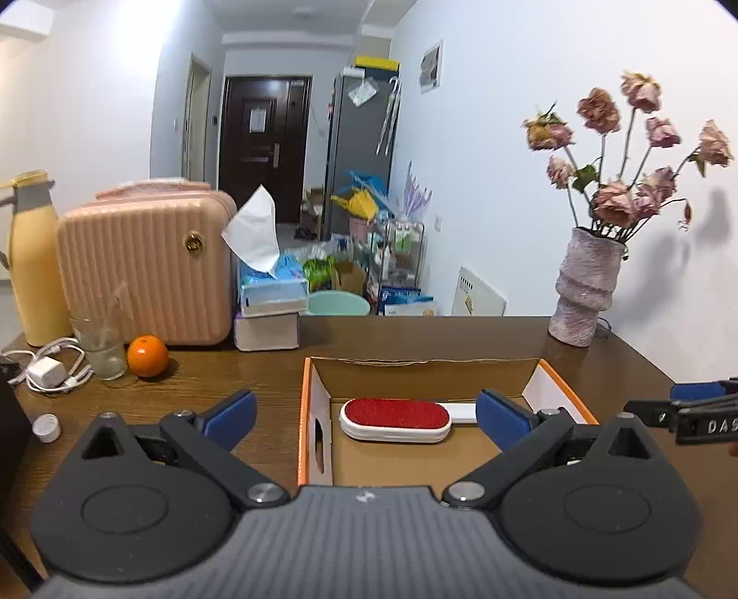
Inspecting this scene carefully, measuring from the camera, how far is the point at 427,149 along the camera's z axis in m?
2.058

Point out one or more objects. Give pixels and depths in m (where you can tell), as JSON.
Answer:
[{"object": "small white cap", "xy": [46, 427]}, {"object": "glass", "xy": [99, 341]}, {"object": "pink case", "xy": [143, 272], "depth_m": 0.415}, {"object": "yellow bottle", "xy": [32, 258]}]

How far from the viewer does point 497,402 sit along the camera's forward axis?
0.122m

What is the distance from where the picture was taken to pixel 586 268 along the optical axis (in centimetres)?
56.8

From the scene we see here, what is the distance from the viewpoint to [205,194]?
447mm

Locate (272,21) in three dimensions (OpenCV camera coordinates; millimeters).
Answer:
(-1103, -3308, 2833)

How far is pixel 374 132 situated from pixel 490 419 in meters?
3.031

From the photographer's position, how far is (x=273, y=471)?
32.0 cm

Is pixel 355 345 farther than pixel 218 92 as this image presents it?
No

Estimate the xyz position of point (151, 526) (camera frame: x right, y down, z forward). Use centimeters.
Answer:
(-3.7, 3.8, 4.1)

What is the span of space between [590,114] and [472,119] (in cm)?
126.8

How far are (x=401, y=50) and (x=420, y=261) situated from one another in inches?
79.35

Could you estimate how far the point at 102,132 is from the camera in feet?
5.831

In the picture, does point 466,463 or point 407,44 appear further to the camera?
point 407,44

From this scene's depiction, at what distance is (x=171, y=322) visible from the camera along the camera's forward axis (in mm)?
458

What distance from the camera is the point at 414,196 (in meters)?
2.290

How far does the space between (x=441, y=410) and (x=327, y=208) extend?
2879 millimetres
